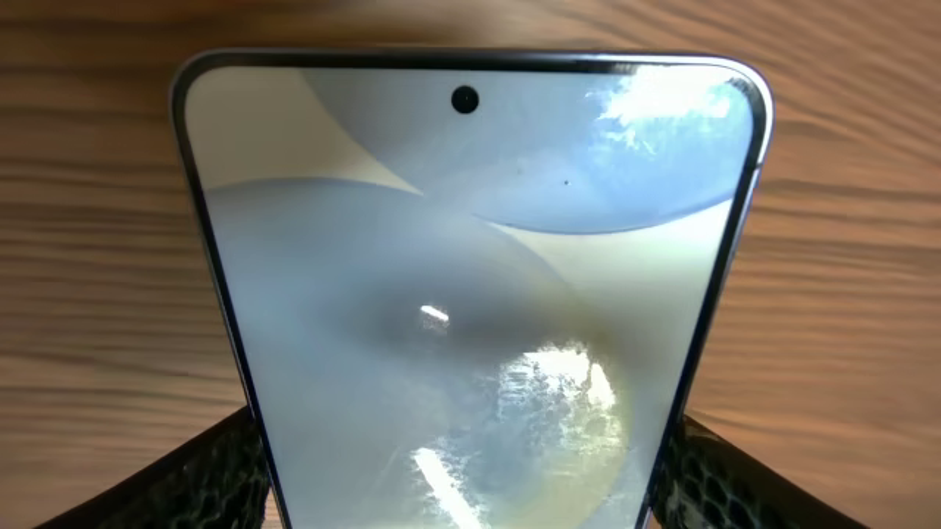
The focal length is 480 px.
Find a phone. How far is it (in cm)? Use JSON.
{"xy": [472, 206], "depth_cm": 6.4}
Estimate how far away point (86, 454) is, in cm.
15.2
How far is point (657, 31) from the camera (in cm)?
12.9
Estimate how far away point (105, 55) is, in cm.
10.5
